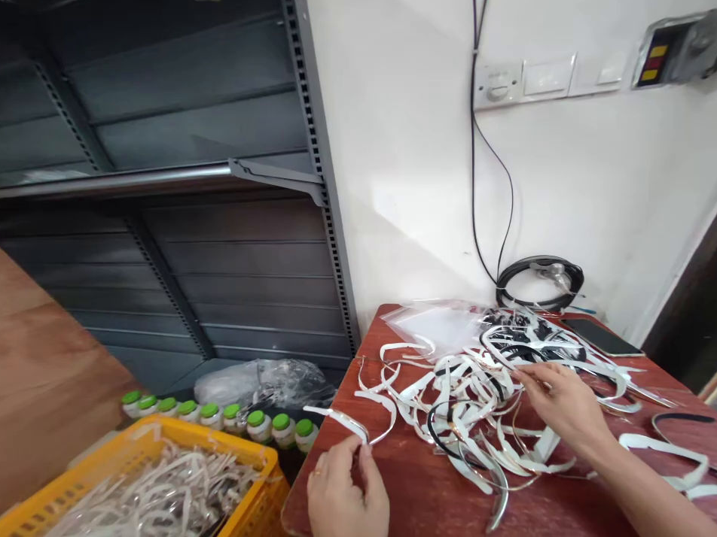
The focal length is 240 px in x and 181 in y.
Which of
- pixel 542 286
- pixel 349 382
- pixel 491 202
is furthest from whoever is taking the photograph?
pixel 542 286

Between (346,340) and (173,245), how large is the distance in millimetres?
765

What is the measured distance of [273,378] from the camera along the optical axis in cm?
91.1

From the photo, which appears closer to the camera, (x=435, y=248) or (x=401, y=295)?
(x=435, y=248)

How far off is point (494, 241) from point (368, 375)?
0.52 m

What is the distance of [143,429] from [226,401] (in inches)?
8.14

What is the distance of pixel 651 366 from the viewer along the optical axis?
1.397ft

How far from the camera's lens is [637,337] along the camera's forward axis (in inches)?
21.71

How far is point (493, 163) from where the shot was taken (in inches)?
20.21

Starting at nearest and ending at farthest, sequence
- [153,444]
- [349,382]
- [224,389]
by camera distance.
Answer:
[349,382] → [153,444] → [224,389]

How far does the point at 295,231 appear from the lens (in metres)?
0.74

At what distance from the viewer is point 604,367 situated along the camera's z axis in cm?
43.2

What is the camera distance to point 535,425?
334mm

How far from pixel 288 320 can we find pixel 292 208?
0.58 meters

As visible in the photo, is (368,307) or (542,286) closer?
(542,286)

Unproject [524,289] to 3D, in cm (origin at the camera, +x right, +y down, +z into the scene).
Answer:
(47.5, 7.8, 64.4)

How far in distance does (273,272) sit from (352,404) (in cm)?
61.4

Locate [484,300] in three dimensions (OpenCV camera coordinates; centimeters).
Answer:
(38.1, 12.7, 69.0)

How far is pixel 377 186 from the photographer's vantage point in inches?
24.47

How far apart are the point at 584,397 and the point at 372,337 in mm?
409

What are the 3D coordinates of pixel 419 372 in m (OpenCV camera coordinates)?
(0.121, 0.272, 0.462)

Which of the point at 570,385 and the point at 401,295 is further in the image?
the point at 401,295

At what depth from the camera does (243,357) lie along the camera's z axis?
114.1 cm
